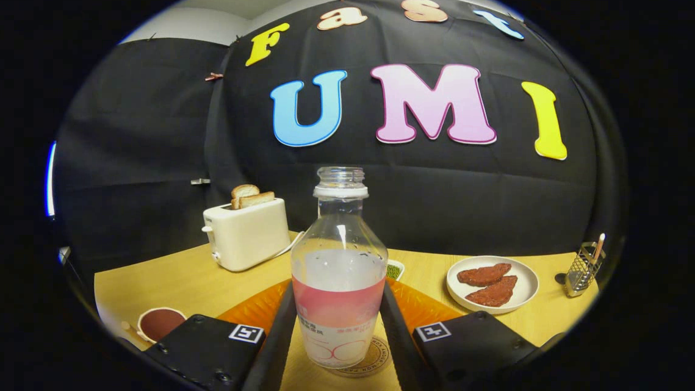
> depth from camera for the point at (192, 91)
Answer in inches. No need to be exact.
Roughly 28 in from the viewpoint.
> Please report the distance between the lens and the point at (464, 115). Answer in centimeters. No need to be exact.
Somewhere near 42 cm.
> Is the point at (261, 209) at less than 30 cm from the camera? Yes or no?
no
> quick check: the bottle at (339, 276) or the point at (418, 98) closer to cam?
The bottle at (339, 276), I think.
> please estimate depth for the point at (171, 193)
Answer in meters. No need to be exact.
The depth is 0.69 m.
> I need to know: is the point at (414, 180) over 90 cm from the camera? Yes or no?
no
